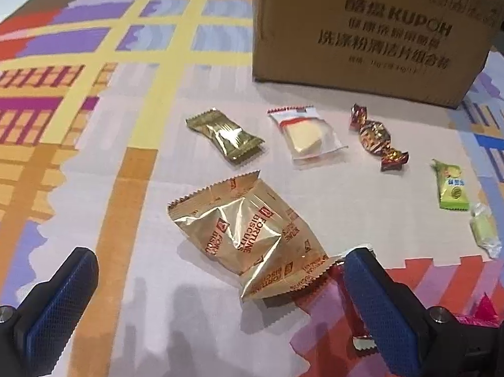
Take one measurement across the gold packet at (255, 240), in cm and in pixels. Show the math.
Real size ≈ 7.1 cm
Endpoints: (208, 186), (297, 288)
Size in the image = √((297 - 208)² + (288 - 186)²) = 135 px
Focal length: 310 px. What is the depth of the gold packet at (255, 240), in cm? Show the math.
Depth = focal length · real size / size in the image = 310 · 7.1 / 135 = 16.3 cm
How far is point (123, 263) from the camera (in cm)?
17.2
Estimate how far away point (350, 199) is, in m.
0.199
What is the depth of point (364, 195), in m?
0.201
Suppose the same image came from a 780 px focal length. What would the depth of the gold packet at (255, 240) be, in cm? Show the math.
Depth = focal length · real size / size in the image = 780 · 7.1 / 135 = 41.0 cm
